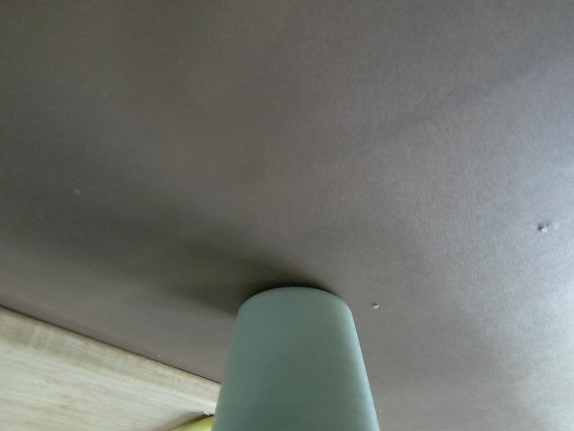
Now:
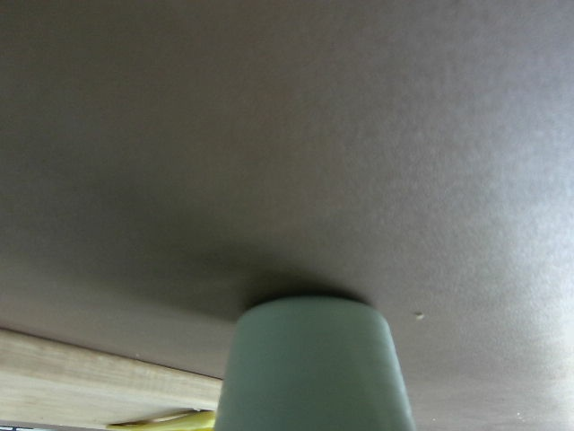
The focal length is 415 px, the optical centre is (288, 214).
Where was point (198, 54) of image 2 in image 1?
[214, 126]
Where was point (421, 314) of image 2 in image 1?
[377, 305]
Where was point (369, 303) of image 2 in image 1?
[336, 294]
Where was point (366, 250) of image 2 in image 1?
[323, 246]
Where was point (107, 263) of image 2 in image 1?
[149, 260]
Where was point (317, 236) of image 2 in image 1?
[289, 235]
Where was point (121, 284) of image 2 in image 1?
[156, 278]
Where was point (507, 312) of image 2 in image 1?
[440, 302]
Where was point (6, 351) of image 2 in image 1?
[60, 344]
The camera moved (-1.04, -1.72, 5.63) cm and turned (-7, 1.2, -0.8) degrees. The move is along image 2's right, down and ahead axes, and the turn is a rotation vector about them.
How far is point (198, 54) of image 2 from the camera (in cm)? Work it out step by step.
Same point in image 1: (214, 126)
Lens distortion: small
Corrected for the turn = (214, 126) rotated by (7, -1.2, 0.8) degrees = (204, 70)
Shift in y = 70 - 54 = 16 px
Pixels from centre = 70 - 214 = -144 px
Depth = (focal length · move down - pixels from centre · move ahead) / shift = (415 · (-1.72) - (-144) · 5.63) / 16 = (-713.8 - (-810.72)) / 16 = 96.92 / 16 = 6.1 cm
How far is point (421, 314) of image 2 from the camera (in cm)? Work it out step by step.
Same point in image 1: (377, 305)
Lens distortion: small
Corrected for the turn = (377, 305) rotated by (7, -1.2, 0.8) degrees = (365, 254)
Shift in y = 254 - 314 = -60 px
Pixels from centre = 254 - 214 = 40 px
Depth = (focal length · move down - pixels from centre · move ahead) / shift = (415 · (-1.72) - 40 · 5.63) / (-60) = (-713.8 - 225.2) / (-60) = -939 / (-60) = 15.7 cm
